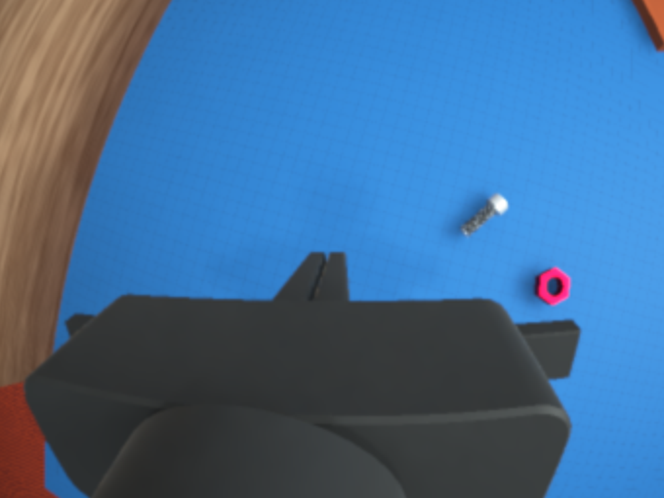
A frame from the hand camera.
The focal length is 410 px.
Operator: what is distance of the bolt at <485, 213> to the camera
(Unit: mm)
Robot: 223
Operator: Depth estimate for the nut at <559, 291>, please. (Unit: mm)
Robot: 218
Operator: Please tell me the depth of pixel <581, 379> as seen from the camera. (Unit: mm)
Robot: 217
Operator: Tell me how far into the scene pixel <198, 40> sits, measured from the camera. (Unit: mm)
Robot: 266
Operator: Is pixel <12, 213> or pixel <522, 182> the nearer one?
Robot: pixel <522, 182>
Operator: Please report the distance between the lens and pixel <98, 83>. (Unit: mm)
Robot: 439
